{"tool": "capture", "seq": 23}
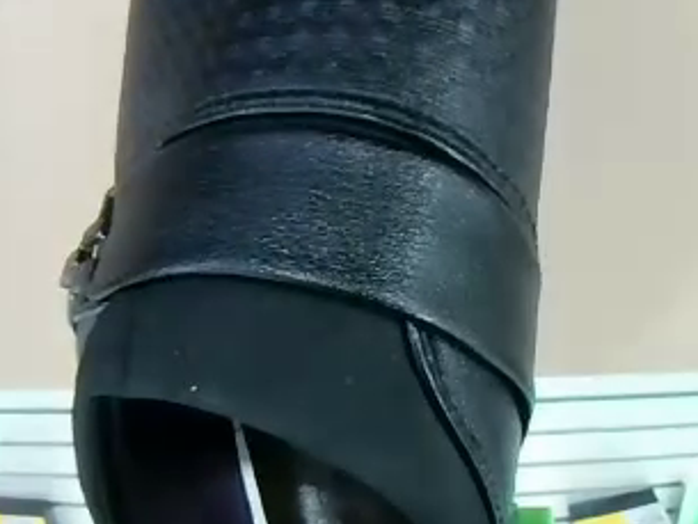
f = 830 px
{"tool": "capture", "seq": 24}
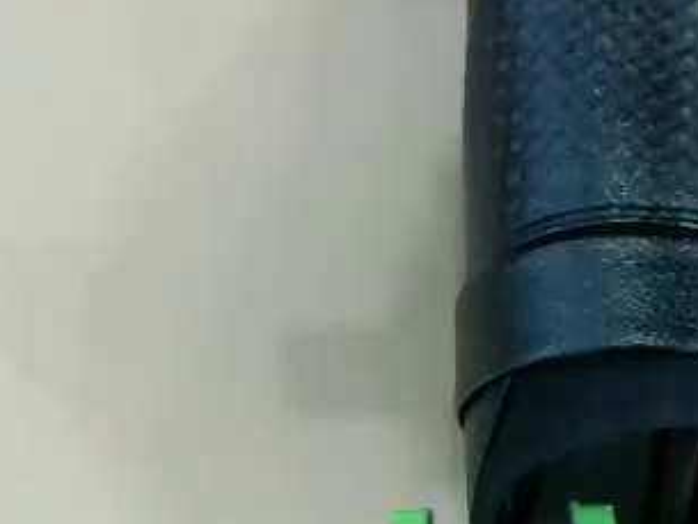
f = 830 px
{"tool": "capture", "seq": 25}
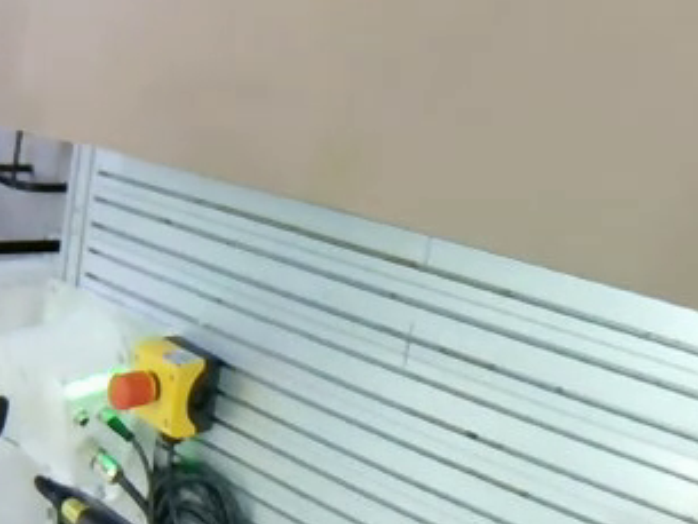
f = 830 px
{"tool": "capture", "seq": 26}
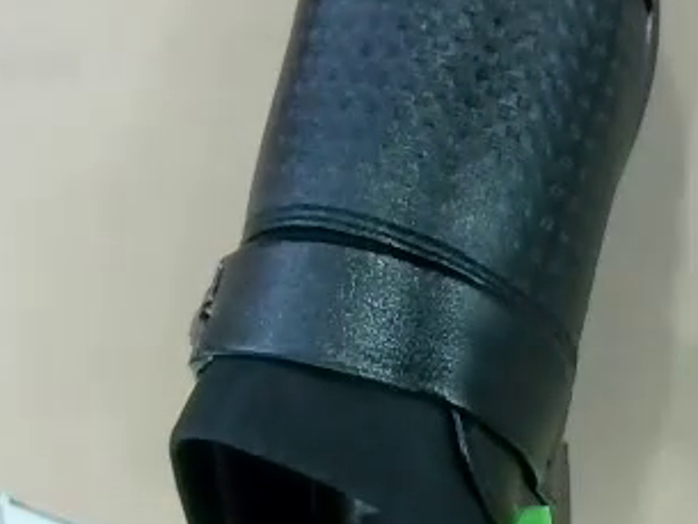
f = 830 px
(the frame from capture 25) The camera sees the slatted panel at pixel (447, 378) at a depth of 66.5 centimetres.
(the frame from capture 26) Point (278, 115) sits 14.8 centimetres from the camera.
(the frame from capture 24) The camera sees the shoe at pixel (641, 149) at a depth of 14.6 centimetres.
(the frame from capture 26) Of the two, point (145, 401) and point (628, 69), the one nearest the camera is point (628, 69).
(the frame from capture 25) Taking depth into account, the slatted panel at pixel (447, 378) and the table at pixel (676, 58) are 34.1 centimetres apart.
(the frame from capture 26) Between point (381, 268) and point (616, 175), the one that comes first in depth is point (381, 268).
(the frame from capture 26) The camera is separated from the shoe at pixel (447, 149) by 13.1 centimetres.
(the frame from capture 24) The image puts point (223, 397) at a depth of 24.6 centimetres.
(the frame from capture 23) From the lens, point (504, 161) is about 11.3 centimetres away.
